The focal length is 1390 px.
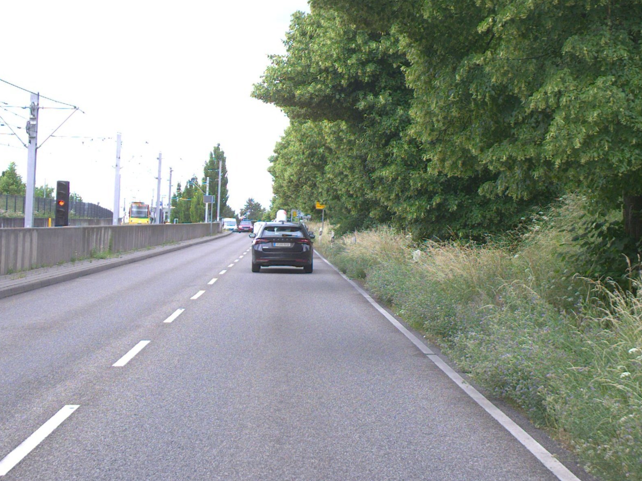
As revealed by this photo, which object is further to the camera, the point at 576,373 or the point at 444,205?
the point at 444,205

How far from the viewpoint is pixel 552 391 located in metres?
10.2

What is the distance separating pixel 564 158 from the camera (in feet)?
46.3

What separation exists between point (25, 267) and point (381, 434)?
22.2m

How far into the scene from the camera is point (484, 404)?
38.7 ft

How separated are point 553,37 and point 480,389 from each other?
3884 millimetres

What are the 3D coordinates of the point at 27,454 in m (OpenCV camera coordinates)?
(-1.88, 1.37, 8.92)

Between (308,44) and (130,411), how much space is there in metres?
20.2

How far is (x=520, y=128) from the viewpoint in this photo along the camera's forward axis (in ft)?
56.7

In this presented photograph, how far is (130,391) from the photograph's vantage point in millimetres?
12231

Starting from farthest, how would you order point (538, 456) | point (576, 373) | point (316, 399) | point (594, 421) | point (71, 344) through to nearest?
point (71, 344), point (316, 399), point (576, 373), point (538, 456), point (594, 421)

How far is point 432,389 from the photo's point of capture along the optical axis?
12816mm

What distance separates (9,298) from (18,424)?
15.3 metres

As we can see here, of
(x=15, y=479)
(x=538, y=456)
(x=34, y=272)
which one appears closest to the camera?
(x=15, y=479)

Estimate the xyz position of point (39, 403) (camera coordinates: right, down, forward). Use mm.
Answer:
(-2306, 1328, 11363)

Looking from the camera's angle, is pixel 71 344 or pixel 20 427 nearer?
pixel 20 427

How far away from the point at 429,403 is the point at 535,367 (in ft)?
5.45

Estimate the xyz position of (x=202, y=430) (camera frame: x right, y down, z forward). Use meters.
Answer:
(-0.85, 1.36, 9.97)

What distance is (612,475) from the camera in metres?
8.08

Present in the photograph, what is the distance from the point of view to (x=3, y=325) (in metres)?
19.1

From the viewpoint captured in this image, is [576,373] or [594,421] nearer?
[594,421]

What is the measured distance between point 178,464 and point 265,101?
870 inches

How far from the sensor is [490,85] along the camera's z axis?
637 inches
